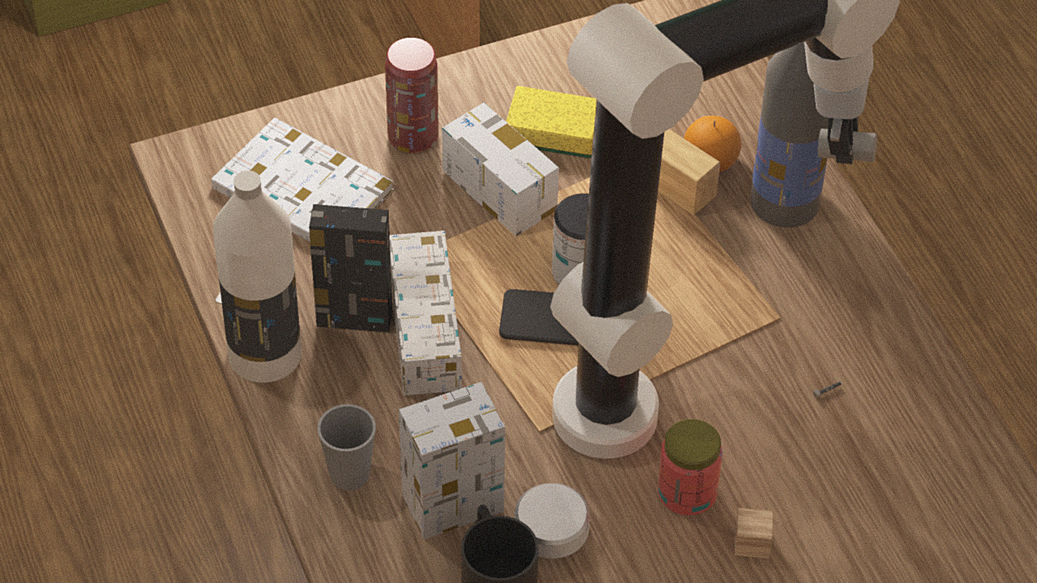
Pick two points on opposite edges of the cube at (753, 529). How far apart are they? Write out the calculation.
Real span ≈ 5.3 cm
Opposite edges: (752, 556), (755, 509)
Span in the image = sqrt((755 - 752)^2 + (556 - 509)^2) = 47 px
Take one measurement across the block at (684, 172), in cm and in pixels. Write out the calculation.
Real span ≈ 7.5 cm
Opposite edges: (668, 197), (700, 149)
Span in the image = sqrt((700 - 668)^2 + (197 - 149)^2) = 58 px
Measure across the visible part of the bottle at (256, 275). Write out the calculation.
Real span ≈ 8.6 cm
Opposite edges: (218, 279), (294, 273)
Span in the image = sqrt((294 - 218)^2 + (279 - 273)^2) = 76 px
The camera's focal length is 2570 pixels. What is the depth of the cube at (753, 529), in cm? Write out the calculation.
Distance from the camera = focal length * real span / span in the image = 2570 * 5.3 / 47 = 289.8 cm
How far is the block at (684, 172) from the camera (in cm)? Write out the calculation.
Distance from the camera = focal length * real span / span in the image = 2570 * 7.5 / 58 = 332.3 cm
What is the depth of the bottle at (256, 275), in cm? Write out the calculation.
Distance from the camera = focal length * real span / span in the image = 2570 * 8.6 / 76 = 290.8 cm
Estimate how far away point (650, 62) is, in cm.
252.3
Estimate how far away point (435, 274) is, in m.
3.073
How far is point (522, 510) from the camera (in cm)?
290.1
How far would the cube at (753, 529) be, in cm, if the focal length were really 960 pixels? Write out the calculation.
Distance from the camera = focal length * real span / span in the image = 960 * 5.3 / 47 = 108.3 cm
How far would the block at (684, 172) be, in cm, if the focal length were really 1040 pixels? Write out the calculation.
Distance from the camera = focal length * real span / span in the image = 1040 * 7.5 / 58 = 134.5 cm
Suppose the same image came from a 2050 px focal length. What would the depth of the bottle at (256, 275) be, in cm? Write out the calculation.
Distance from the camera = focal length * real span / span in the image = 2050 * 8.6 / 76 = 232.0 cm
